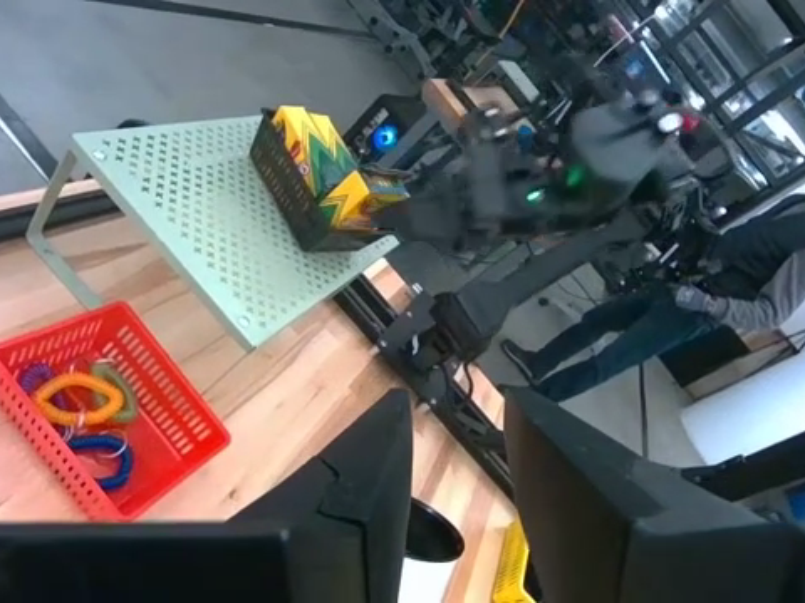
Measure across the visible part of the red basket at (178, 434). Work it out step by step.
Physical span ≈ 11.8 cm
Opposite edges: (38, 452), (164, 352)
Span in the image = √((164 − 38)² + (452 − 352)²) = 161 px
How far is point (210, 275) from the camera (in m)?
0.437
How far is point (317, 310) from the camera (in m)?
0.733
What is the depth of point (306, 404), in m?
0.622
